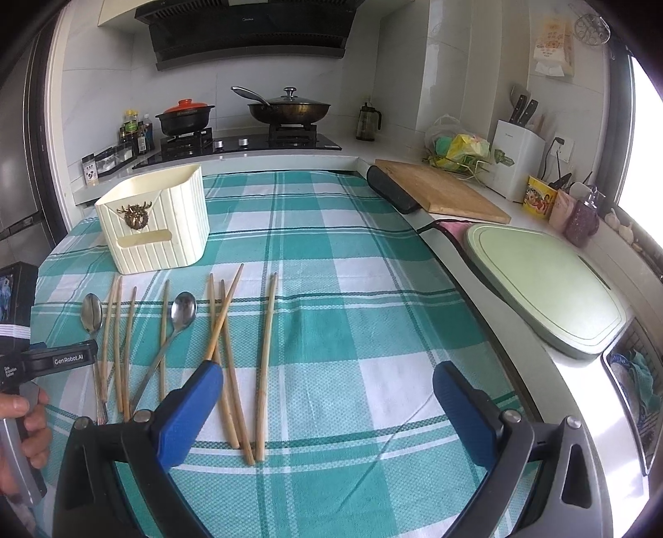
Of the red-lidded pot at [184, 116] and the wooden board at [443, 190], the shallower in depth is the wooden board.
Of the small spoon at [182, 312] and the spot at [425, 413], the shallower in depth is the spot at [425, 413].
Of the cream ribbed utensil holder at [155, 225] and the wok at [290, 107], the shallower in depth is the cream ribbed utensil holder.
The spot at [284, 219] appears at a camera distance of 0.465 m.
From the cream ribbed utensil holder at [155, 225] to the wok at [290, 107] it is 0.691 m.
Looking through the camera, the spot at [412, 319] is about 0.293 m away.
